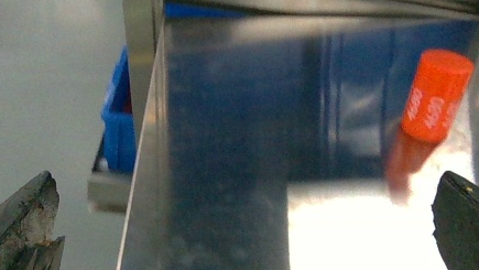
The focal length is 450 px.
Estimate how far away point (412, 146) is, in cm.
44.7
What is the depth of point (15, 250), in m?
0.080
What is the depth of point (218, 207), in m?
0.368
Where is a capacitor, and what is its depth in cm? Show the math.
Location: (437, 95)
Opposite edges: (421, 140), (450, 51)
Span in the image = sqrt((450 - 421)**2 + (140 - 51)**2) = 94 px
Physical span ~ 9.3 cm
Depth = focal length * physical span / span in the image = 450 * 9.3 / 94 = 44.5 cm
